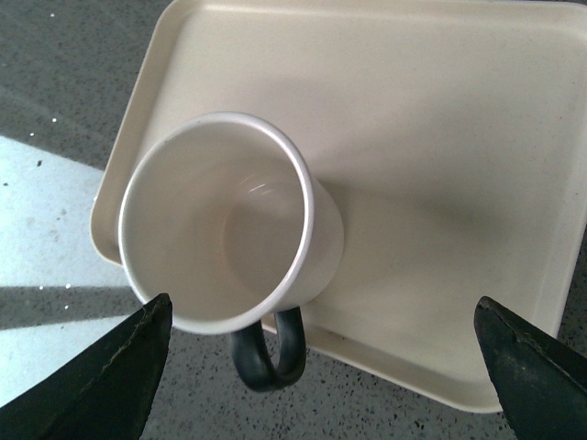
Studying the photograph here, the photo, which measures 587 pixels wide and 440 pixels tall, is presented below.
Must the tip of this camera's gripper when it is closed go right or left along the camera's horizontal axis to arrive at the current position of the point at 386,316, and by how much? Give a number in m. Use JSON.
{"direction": "right", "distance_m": 0.045}

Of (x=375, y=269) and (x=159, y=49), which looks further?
(x=159, y=49)

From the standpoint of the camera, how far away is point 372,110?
0.772 feet

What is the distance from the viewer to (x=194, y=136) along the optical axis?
170mm

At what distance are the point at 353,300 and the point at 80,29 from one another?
1.173 ft

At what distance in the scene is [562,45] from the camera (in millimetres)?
207

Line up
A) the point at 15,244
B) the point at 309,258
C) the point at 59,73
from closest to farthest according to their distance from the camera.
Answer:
the point at 309,258
the point at 15,244
the point at 59,73

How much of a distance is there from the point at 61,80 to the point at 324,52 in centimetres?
25.5

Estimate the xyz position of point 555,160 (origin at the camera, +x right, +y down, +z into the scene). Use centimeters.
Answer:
(14.3, -3.5, 19.7)

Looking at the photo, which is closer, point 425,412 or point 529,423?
point 529,423

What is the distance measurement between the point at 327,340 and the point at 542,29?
220 mm

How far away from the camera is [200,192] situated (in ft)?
0.678

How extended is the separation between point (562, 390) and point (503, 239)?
0.143 m

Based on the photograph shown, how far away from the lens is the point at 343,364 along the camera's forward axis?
0.703 ft

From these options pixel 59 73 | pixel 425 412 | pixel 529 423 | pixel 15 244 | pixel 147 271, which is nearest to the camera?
pixel 529 423

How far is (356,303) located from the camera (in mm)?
215

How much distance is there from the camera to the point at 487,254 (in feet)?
0.653

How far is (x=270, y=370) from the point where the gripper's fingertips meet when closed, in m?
0.068

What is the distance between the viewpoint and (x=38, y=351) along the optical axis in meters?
0.287

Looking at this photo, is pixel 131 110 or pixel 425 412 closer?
pixel 425 412

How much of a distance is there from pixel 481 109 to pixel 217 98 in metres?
0.181

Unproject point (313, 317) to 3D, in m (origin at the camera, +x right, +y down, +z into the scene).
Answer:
(0.012, 0.057, 0.221)

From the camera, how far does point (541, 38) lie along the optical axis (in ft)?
0.692

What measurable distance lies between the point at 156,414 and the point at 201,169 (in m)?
0.173

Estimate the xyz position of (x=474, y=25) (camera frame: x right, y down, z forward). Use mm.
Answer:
(112, -123, 224)

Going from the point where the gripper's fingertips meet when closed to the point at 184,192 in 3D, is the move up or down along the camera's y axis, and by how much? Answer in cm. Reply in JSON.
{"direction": "up", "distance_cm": 4.0}

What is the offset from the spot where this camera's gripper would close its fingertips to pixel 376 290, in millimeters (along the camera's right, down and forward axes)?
(40, 16, 113)
